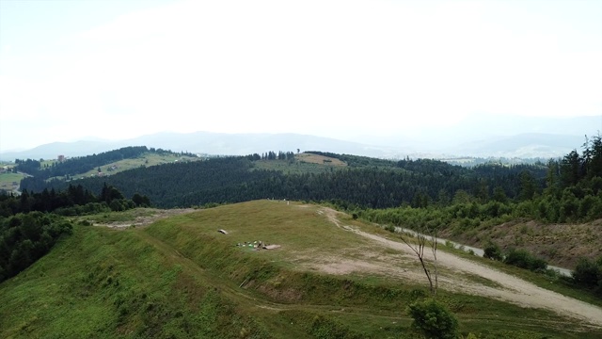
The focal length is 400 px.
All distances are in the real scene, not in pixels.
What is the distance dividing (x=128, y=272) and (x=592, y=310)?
53.4m

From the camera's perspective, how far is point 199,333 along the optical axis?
35375 mm

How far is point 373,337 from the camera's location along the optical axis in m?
26.9

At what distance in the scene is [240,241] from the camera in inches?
2244

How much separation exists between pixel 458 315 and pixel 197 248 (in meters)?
40.7

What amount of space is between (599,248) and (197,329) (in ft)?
178

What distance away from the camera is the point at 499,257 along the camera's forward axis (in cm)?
4869

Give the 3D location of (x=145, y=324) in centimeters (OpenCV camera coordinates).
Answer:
(-1616, 1606, 4112)

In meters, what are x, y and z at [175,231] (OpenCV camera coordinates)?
(-23.00, 11.28, 72.56)

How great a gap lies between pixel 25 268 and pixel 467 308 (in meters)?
81.7

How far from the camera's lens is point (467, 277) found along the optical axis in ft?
125

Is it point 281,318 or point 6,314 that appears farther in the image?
point 6,314

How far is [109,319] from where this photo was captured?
1791 inches

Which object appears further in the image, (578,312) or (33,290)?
(33,290)

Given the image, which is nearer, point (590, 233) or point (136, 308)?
point (136, 308)

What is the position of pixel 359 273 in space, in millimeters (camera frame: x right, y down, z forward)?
(5834, 10314, 39312)

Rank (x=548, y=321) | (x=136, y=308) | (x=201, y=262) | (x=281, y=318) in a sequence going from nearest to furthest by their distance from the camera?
1. (x=548, y=321)
2. (x=281, y=318)
3. (x=136, y=308)
4. (x=201, y=262)

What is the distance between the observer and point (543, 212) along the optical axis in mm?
76438

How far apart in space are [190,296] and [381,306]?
20998mm

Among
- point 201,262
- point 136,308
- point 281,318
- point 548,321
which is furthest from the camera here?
point 201,262

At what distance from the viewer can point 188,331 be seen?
3672 cm

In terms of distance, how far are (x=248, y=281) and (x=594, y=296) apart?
32.7 m

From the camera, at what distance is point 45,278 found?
68562 millimetres
